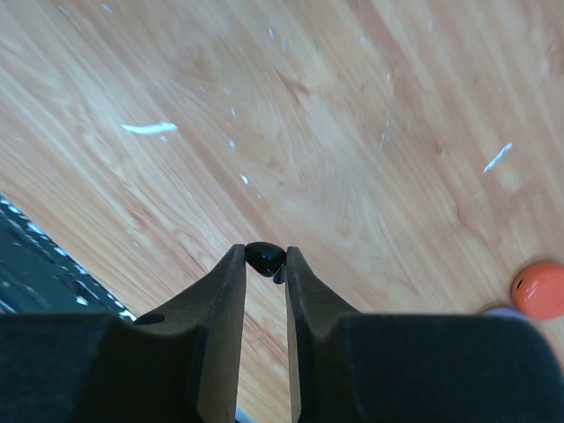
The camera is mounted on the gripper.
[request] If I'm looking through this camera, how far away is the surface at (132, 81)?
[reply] 8.7 in, roughly.
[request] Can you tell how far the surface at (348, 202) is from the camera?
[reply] Close to 10.2 in.
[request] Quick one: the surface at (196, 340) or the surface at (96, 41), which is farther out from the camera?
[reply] The surface at (96, 41), it's more distant.
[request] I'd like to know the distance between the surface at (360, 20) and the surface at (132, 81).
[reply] Somewhere around 6.0 in.
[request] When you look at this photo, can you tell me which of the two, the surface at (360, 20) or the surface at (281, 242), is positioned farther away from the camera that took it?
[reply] That would be the surface at (281, 242).
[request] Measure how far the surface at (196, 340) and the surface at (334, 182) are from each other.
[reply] It comes to 7.8 in.
